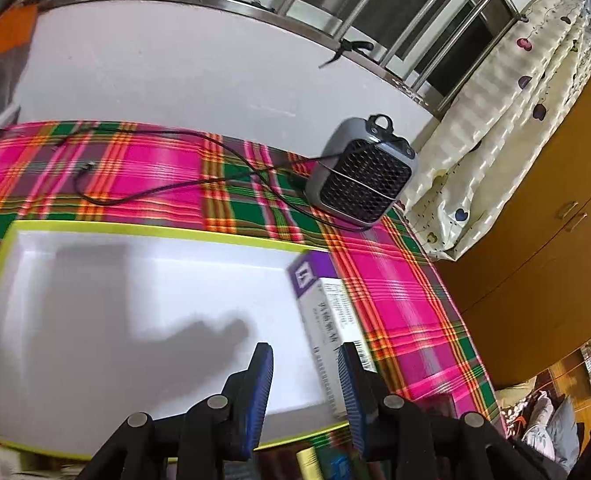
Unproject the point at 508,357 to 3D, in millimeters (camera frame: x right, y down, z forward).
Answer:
(838, 427, 736)

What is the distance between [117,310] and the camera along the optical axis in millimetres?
155

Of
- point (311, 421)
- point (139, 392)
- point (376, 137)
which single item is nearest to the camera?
point (139, 392)

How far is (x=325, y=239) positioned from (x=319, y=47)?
1.479 feet

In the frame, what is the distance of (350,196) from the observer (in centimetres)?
33.5

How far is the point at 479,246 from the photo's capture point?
2.948 ft

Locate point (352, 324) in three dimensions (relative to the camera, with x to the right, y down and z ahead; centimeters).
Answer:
(4.4, 6.4, 19.6)

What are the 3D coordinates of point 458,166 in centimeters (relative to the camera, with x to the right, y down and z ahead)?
(47.8, -23.6, 68.0)

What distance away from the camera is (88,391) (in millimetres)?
109

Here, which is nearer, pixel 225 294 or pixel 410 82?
pixel 225 294

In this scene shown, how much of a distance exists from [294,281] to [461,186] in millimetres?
690

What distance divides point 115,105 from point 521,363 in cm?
146.4

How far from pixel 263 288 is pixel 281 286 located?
0.060 ft

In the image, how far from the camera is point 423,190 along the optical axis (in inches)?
29.31

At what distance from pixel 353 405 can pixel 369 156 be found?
282 millimetres

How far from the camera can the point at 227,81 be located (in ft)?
1.574

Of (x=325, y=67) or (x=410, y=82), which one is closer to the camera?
(x=325, y=67)

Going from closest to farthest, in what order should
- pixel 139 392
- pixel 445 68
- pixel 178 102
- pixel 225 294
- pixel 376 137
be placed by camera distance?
pixel 139 392 < pixel 225 294 < pixel 376 137 < pixel 178 102 < pixel 445 68

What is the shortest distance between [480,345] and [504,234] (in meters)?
0.464

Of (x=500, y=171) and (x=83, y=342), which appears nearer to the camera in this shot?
(x=83, y=342)

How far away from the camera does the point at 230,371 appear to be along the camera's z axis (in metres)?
0.165

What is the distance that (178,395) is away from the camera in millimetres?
137

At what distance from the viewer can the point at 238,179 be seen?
330 mm
